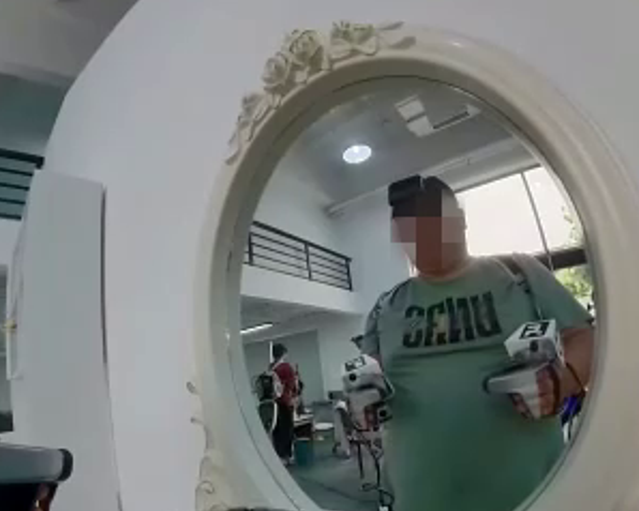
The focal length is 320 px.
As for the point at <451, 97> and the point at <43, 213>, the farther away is the point at <43, 213>.
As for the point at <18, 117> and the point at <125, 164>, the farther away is the point at <18, 117>.
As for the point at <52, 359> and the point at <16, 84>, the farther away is the point at <16, 84>.
